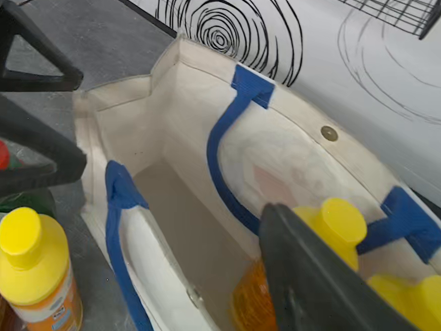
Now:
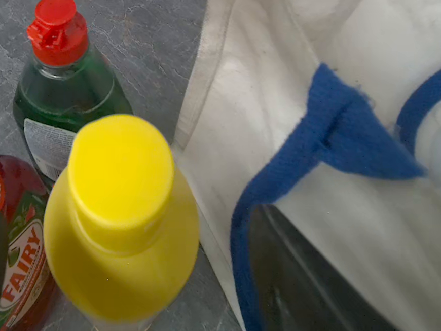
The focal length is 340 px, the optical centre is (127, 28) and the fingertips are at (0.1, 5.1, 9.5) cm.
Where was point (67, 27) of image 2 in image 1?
out of view
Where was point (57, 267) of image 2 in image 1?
[1, 285]
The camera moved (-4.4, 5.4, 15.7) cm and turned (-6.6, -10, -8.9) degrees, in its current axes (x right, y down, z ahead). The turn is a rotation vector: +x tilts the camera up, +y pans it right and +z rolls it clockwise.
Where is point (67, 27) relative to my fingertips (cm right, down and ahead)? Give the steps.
Match in image 1: out of view, so can't triangulate
Depth by eye ≈ 17.0 cm
Right of the camera = (x - centre x) × depth / focal length = (67 - 127) × 17.0 / 340 = -3.0 cm
Down from the camera = (y - centre y) × depth / focal length = (27 - 28) × 17.0 / 340 = -0.1 cm
Offset = (right, down, depth) - fingertips = (-3.0, -0.1, 17.0) - (0.1, 5.1, 9.5) = (-3.1, -5.2, 7.5) cm
Between the fingers? no
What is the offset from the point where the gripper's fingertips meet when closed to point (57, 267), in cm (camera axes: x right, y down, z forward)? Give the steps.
Match in image 1: (1, 285)
Lens distortion: small, but non-square pixels can throw off triangulation
Depth by eye ≈ 10.8 cm
Right of the camera ≈ -2.2 cm
Down from the camera ≈ 7.1 cm
Offset = (right, down, depth) - fingertips = (-2.2, 7.1, 10.8) - (0.1, 5.1, 9.5) = (-2.3, 2.0, 1.3) cm
Between the fingers? no
